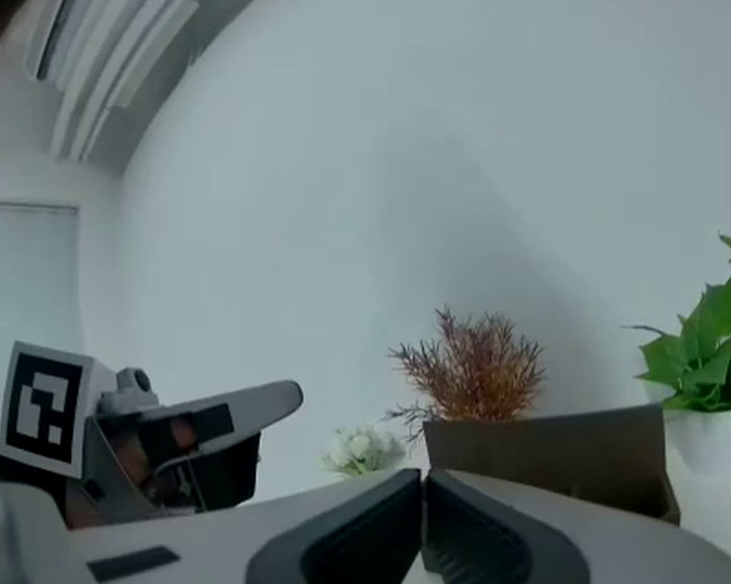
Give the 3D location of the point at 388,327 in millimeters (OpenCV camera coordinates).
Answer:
(45, 71, 553)

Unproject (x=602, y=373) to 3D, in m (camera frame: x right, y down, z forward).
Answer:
(0.368, 0.119, 0.323)

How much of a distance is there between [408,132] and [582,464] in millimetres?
620

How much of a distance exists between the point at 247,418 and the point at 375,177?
53.3 centimetres

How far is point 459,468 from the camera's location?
0.814ft

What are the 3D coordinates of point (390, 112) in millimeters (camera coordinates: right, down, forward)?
(40, -395, 568)

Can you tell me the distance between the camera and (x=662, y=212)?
0.946 feet

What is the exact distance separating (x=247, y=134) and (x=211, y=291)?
50.9cm

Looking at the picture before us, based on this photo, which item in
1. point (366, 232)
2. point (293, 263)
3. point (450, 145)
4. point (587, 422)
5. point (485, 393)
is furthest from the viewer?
point (293, 263)

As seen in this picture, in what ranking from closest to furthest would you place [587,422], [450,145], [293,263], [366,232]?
[587,422] → [450,145] → [366,232] → [293,263]

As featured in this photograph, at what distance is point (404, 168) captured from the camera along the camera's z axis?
544 millimetres

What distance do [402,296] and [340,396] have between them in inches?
10.96

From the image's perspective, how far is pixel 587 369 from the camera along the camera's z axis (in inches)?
13.37

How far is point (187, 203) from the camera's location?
3.370 feet

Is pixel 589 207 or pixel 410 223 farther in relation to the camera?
pixel 410 223

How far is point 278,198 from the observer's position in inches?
28.90

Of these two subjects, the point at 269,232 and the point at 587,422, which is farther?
the point at 269,232

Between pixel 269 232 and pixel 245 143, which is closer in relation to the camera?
pixel 269 232

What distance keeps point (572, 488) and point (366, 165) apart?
0.65 metres

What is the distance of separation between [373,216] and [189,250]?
79.0 centimetres

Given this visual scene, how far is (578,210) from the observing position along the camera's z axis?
36.8 centimetres

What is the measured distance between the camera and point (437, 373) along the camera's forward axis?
375mm

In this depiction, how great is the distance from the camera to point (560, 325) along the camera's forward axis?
1.231 feet
